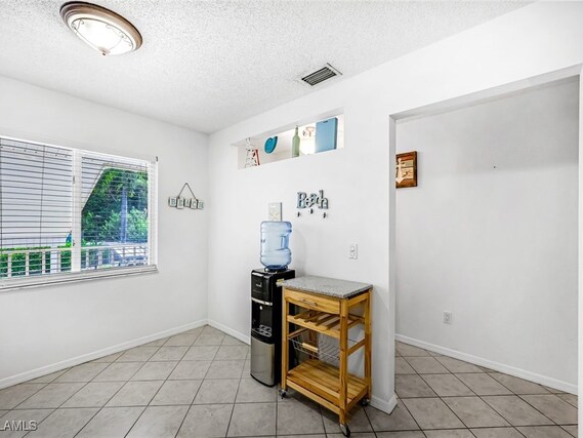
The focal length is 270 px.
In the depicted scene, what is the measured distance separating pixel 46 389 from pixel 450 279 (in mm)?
3719

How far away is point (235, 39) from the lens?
1761 mm

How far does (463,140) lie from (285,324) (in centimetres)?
244

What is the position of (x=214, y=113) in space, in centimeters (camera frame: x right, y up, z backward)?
(-84, 116, -297)

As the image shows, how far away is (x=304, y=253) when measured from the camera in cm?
253

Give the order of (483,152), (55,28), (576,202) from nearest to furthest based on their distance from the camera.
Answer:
(55,28) < (576,202) < (483,152)

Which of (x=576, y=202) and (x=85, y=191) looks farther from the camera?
(x=85, y=191)

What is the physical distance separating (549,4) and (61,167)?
12.4 ft

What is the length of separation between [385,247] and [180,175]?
8.67ft

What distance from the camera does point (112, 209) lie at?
289 cm

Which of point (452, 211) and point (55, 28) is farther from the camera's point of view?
point (452, 211)

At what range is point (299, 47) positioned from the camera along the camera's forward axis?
1.84 m

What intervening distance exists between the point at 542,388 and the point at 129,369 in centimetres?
354

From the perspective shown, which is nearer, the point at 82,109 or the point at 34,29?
the point at 34,29

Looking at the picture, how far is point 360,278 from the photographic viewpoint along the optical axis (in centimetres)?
212

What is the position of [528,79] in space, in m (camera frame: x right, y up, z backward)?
(1.31, 0.77, -1.47)

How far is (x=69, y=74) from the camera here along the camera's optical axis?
7.23 feet

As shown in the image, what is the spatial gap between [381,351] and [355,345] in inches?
8.3

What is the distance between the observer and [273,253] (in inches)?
106

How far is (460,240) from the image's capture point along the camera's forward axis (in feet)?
8.76

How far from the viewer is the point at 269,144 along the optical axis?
3153 mm

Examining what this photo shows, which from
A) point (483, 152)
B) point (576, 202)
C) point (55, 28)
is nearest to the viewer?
point (55, 28)

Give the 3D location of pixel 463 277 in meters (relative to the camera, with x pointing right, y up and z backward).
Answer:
(1.71, -0.58, -2.64)
